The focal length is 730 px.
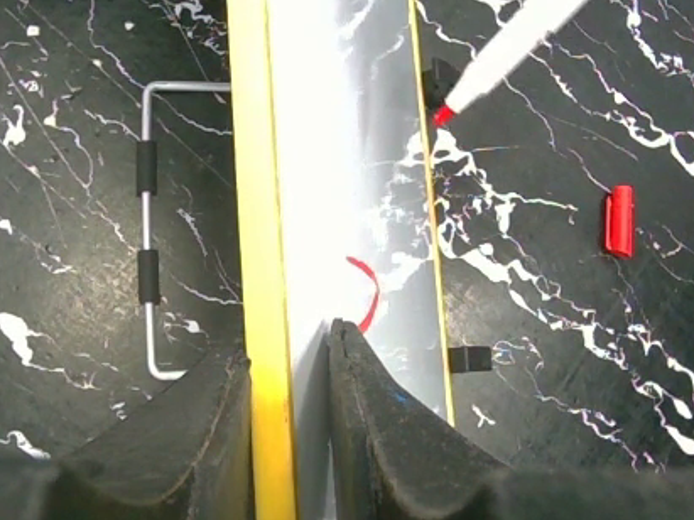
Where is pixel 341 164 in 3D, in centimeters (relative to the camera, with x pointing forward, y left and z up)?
(17.2, 0.1, 2.2)

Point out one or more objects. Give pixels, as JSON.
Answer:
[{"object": "marker", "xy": [522, 27]}]

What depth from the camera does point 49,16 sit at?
0.37m

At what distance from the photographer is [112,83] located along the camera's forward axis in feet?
1.22

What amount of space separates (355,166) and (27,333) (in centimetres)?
22.8

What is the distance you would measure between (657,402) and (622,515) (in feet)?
1.43

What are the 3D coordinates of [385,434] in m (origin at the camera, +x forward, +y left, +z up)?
(0.093, -0.005, -0.022)

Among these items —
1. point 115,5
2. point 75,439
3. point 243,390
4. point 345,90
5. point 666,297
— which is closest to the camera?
point 243,390

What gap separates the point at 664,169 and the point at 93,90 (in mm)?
339

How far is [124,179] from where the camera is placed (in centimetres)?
36.7

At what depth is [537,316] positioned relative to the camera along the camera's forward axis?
420 mm

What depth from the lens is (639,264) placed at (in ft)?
1.45

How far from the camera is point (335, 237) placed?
158 mm

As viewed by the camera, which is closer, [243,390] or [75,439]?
[243,390]

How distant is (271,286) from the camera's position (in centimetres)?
11.7

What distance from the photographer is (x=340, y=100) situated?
0.567 ft

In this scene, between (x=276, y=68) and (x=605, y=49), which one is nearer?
(x=276, y=68)

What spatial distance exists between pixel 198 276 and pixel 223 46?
4.98 inches
